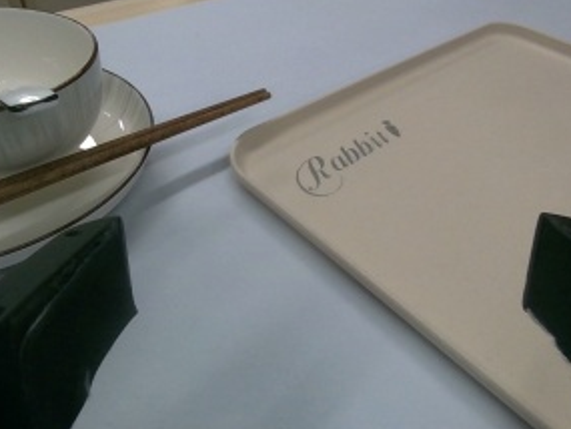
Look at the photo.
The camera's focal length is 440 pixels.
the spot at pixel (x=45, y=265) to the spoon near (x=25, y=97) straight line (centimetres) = 12
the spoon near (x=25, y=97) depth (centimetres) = 16
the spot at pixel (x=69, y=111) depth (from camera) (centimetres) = 20
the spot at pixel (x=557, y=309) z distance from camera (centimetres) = 8
